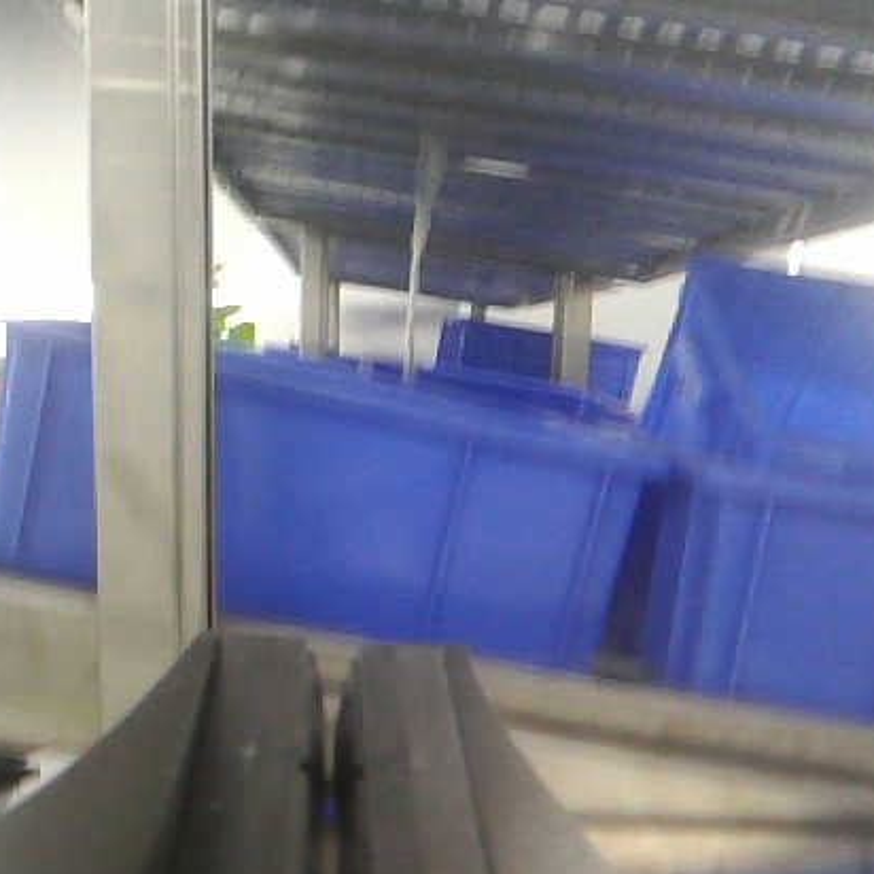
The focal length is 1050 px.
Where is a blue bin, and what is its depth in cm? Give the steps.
Pixel: (39, 525)
Edges: (39, 323), (39, 575)
Size in the image = 575 - 323 = 252 px
Physical size: about 16.6 cm
Distance = focal length * physical size / size in the image = 1050 * 16.6 / 252 = 69.2 cm
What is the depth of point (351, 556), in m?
0.716
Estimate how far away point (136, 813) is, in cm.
7.8
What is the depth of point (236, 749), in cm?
9.1
